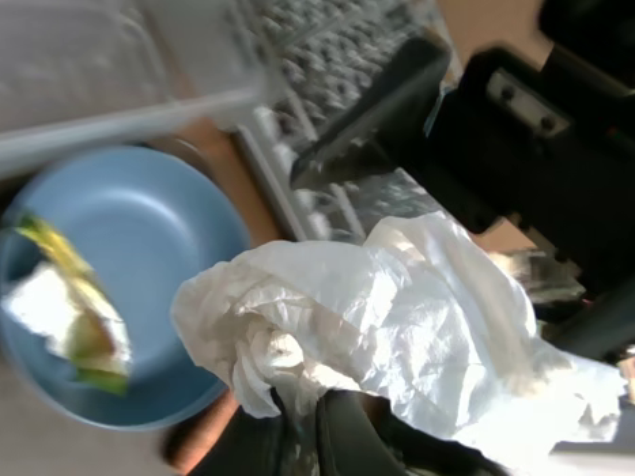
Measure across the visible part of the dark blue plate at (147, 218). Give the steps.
True span ≈ 19.1 cm
Edge pixels: (90, 421), (136, 149)
Span in the image = sqrt((136 - 90)^2 + (421 - 149)^2) = 276 px
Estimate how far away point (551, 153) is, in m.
0.16
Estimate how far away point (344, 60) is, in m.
0.65
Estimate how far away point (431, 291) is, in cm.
9.1
